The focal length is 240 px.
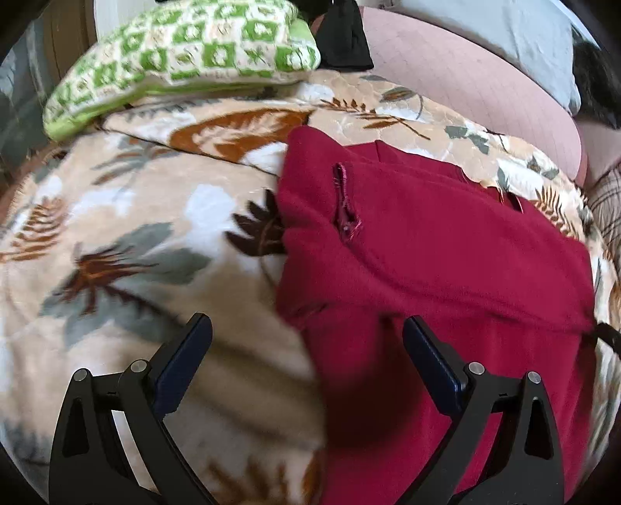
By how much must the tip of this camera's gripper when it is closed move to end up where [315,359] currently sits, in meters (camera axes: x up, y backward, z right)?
(-0.020, 0.014, 0.004)

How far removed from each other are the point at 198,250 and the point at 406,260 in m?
0.132

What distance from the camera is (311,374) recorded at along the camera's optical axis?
114mm

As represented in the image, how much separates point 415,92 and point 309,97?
180 millimetres

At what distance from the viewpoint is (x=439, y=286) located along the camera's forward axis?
12.9 cm

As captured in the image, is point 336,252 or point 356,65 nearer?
point 336,252

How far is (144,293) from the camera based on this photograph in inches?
4.78

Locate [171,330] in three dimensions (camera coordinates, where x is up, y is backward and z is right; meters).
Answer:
(-0.044, -0.117, -0.078)

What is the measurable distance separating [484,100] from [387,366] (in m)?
0.476

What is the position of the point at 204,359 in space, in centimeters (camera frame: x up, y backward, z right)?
(-5.6, -11.1, -5.5)

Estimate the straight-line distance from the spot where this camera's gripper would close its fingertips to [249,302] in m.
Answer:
0.034

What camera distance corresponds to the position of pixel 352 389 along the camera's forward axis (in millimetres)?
103

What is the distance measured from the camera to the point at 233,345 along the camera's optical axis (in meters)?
0.118

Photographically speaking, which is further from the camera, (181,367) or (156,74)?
(156,74)

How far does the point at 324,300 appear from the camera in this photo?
0.111 meters

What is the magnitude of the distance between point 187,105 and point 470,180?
362 mm

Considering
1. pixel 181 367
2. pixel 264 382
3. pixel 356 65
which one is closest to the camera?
pixel 181 367

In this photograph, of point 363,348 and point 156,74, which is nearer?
point 363,348

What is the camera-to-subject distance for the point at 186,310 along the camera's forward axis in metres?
0.123

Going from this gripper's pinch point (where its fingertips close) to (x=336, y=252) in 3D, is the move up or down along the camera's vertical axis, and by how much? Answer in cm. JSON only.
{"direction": "up", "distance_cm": 3.6}

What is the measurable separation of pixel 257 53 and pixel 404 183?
0.775 feet

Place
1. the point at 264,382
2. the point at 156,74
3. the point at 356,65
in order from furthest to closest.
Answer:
the point at 356,65, the point at 156,74, the point at 264,382

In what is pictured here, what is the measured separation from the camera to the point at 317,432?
96mm

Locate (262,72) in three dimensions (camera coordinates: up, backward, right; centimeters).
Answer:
(22.8, -23.4, -5.6)

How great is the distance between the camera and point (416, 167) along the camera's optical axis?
0.199 metres

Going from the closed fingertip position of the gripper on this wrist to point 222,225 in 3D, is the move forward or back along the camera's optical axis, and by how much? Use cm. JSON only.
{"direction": "forward", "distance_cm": 3.2}

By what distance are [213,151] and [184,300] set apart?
0.146 m
